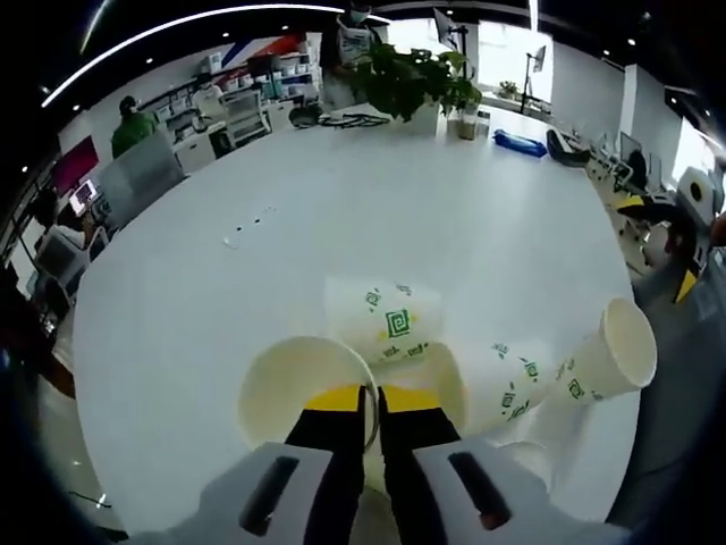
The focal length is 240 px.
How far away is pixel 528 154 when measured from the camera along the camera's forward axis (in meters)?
0.531

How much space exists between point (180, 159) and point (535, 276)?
2.748 meters

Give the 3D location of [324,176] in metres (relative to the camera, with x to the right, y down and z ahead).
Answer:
(-0.086, -0.185, 0.436)

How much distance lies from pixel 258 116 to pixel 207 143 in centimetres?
67.9

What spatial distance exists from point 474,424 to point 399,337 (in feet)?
0.242

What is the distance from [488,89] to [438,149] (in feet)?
17.167

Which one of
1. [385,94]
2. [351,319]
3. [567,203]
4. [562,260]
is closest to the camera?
[351,319]

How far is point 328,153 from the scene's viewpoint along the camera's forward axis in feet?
1.755

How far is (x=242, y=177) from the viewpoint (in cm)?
50.4

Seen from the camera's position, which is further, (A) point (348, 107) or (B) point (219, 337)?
(A) point (348, 107)

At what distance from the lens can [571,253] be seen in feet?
0.835

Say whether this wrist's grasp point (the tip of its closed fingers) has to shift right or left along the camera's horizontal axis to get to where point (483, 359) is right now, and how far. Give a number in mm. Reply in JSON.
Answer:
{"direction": "right", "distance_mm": 69}

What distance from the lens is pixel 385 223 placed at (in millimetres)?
315

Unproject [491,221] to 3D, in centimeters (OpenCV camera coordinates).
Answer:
(17.5, -7.1, 30.6)

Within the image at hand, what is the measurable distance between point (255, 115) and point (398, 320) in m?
2.959

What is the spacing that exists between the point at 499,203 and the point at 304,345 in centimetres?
35.9

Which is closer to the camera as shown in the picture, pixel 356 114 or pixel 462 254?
pixel 462 254

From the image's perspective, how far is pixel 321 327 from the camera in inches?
8.38

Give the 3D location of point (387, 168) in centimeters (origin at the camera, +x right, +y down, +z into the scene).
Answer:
(3.6, -20.4, 44.3)

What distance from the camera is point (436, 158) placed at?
18.79 inches

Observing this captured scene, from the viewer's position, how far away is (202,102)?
217.4cm

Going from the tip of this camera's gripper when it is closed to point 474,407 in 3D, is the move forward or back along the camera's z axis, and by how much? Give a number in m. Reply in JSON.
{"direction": "back", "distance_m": 0.022}

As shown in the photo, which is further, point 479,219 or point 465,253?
point 479,219

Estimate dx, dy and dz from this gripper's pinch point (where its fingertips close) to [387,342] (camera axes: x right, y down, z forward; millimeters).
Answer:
(14, -5, 27)

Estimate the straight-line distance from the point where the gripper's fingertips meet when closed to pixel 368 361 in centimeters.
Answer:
3.5

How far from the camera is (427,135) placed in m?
0.616

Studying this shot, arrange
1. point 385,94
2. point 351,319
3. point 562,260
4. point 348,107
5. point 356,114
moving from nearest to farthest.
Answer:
point 351,319 < point 562,260 < point 385,94 < point 356,114 < point 348,107
